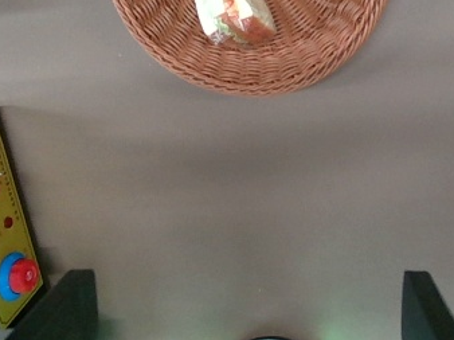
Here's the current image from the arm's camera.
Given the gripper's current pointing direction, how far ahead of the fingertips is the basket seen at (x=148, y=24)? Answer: Approximately 40.8 cm.
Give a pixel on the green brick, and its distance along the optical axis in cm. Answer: Not in the image.
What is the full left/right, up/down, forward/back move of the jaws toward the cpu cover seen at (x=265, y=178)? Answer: Cpu cover not found.
